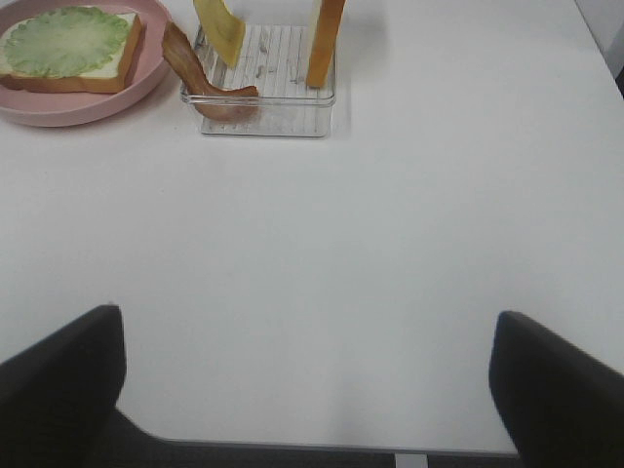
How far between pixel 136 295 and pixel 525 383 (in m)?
0.31

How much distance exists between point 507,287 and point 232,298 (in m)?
0.20

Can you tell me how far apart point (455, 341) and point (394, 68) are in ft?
0.95

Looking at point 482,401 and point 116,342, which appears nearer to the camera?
point 116,342

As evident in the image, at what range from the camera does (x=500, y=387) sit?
11.7 centimetres

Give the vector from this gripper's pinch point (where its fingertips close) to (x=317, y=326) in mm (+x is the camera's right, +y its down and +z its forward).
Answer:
(3, 46, 223)

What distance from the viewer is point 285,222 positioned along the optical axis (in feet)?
1.29

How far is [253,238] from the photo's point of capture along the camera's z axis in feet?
1.26

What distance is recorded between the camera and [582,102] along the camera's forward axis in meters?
0.47

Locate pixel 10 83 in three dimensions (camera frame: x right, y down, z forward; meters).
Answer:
(-0.286, -0.127, 0.467)

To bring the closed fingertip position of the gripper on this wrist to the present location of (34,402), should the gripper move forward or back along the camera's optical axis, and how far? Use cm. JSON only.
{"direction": "back", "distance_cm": 3.9}

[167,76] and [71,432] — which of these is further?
[167,76]

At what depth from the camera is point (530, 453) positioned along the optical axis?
0.10 meters

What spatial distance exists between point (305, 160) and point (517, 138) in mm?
192

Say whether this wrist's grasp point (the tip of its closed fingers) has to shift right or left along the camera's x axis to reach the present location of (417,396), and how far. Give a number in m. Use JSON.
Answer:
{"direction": "right", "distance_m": 0.068}

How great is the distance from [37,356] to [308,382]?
25.2 centimetres

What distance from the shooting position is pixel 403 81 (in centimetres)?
48.8

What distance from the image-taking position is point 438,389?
31.9 cm

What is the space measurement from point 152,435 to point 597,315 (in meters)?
0.31

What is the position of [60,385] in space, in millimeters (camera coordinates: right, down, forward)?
(-46, 31, 90)

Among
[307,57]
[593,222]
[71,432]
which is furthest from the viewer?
[307,57]

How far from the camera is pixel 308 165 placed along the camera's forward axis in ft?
1.40

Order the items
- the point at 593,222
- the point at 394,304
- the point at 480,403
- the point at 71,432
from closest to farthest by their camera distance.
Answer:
the point at 71,432 < the point at 480,403 < the point at 394,304 < the point at 593,222

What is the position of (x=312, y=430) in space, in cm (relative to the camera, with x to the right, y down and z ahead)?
(0.0, 13.3, 30.5)

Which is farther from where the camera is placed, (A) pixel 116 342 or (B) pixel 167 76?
(B) pixel 167 76

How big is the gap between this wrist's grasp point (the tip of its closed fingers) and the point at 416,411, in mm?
222

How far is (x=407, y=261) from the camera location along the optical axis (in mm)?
372
